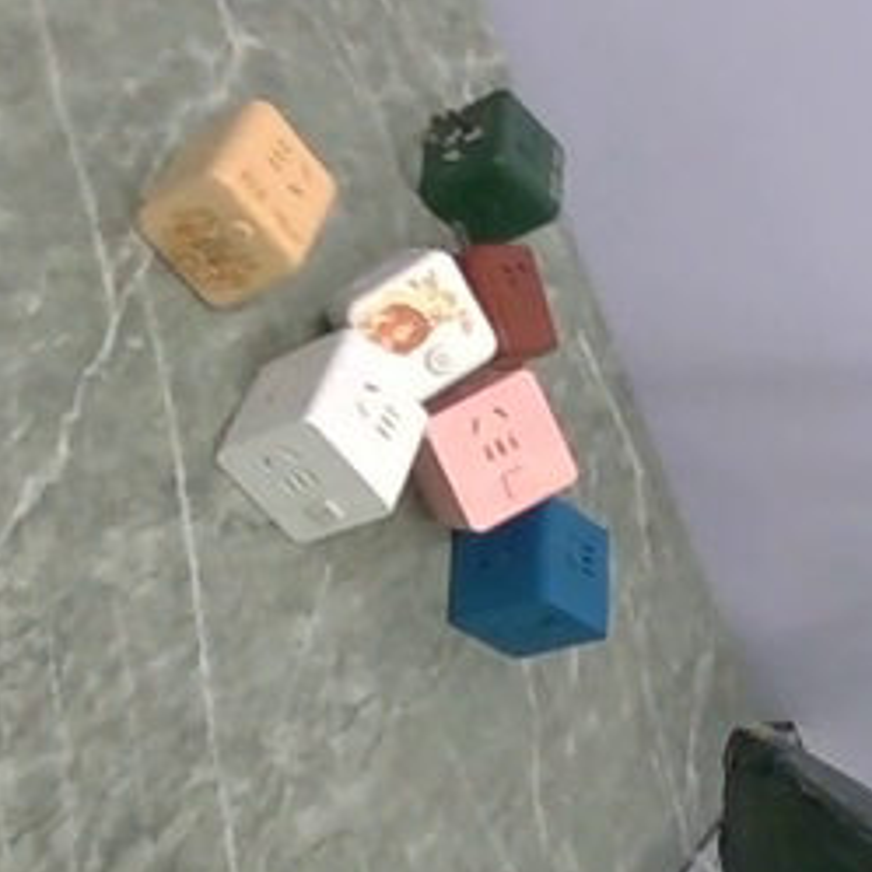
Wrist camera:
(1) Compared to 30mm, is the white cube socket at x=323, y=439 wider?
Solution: Yes.
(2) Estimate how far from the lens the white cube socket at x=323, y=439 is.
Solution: 555mm.
